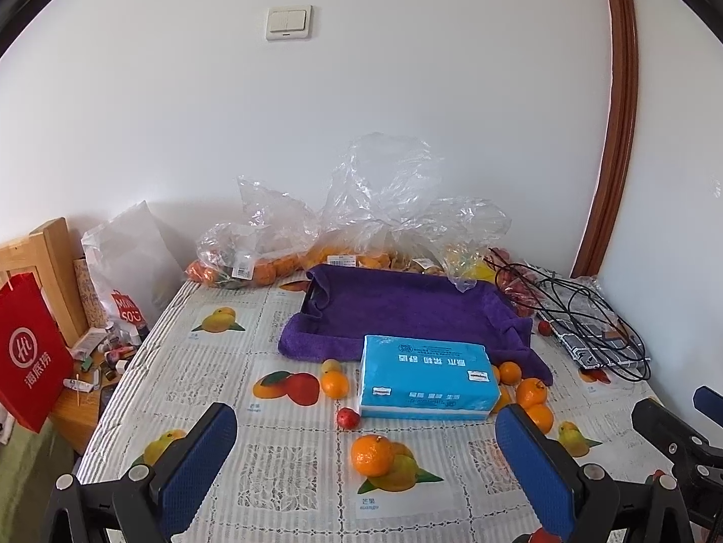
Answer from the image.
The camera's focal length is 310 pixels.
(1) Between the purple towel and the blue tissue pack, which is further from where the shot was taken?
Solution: From the camera's viewpoint, the farther of the blue tissue pack and the purple towel is the purple towel.
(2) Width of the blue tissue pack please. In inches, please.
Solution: Edge to edge, the blue tissue pack spans 3.7 in.
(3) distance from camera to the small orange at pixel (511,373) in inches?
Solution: The small orange at pixel (511,373) has a depth from the camera of 15.2 in.
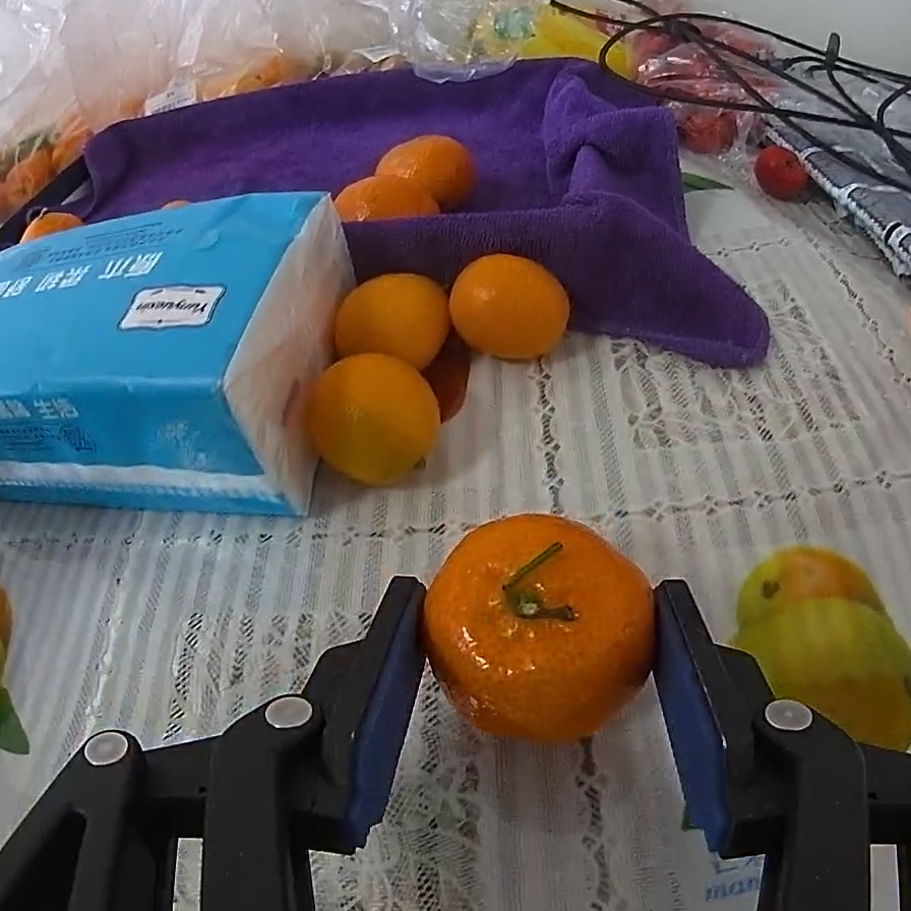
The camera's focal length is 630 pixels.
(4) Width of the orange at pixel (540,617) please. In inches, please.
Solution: Edge to edge, the orange at pixel (540,617) spans 1.6 in.
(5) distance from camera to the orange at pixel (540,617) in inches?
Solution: The orange at pixel (540,617) has a depth from the camera of 3.9 in.
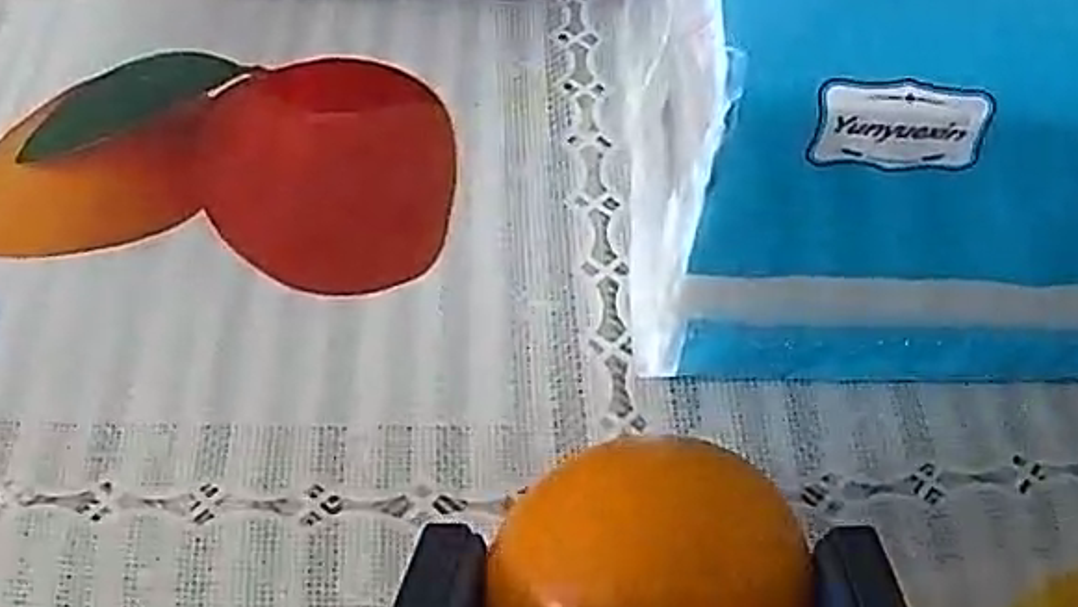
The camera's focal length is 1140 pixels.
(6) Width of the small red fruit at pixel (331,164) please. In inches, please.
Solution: Edge to edge, the small red fruit at pixel (331,164) spans 1.6 in.
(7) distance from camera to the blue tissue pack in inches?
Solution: The blue tissue pack has a depth from the camera of 4.6 in.
